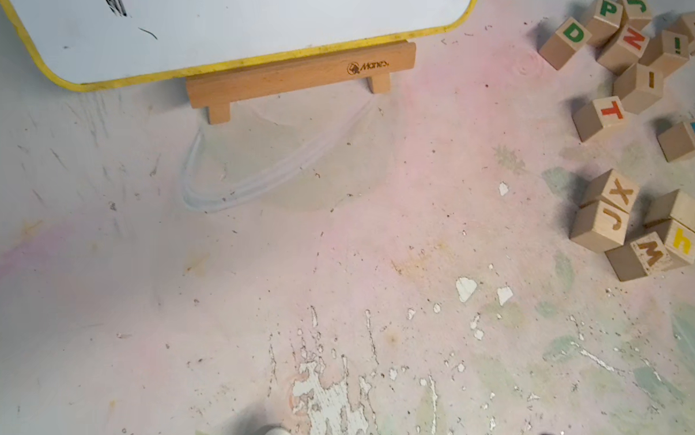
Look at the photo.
> Measure the straight-line distance from the surface at (431, 87) to the surface at (293, 210). Use a full sentence.
The surface at (293, 210) lies at a distance from the surface at (431, 87) of about 18.2 cm.
> Is the surface at (339, 203) less than 26 cm away from where the picture was taken? True or false?
False.
> The surface at (431, 87) is how far from the camera? Use a full sentence.
In camera coordinates, the surface at (431, 87) has a depth of 38.9 cm.
> The surface at (293, 210) nearer to the lens than the surface at (660, 81)? True or false?
True.
